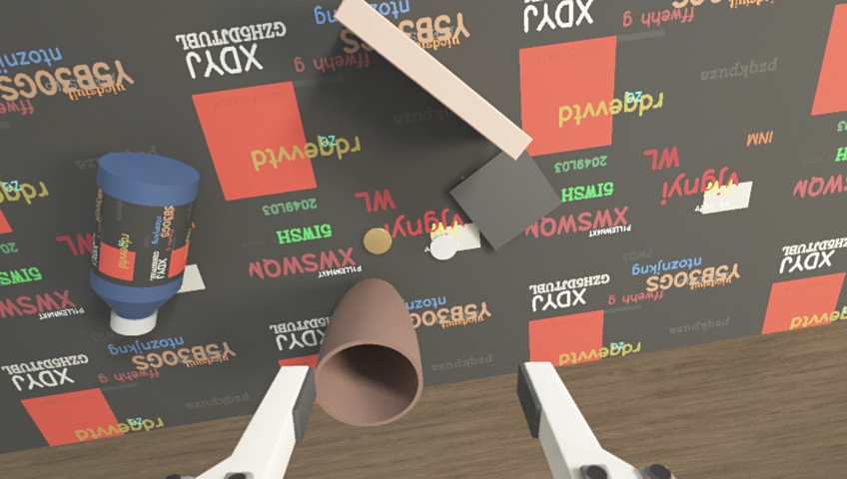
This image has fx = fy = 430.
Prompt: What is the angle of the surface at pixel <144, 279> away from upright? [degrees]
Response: about 61 degrees

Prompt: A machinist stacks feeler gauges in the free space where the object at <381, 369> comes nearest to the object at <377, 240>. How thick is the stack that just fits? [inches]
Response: about 1 inch

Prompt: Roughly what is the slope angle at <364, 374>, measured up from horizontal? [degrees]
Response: about 85 degrees

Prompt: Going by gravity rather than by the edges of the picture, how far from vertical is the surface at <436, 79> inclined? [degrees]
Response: about 90 degrees

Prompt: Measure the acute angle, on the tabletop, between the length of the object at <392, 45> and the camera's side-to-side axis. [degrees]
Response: about 37 degrees

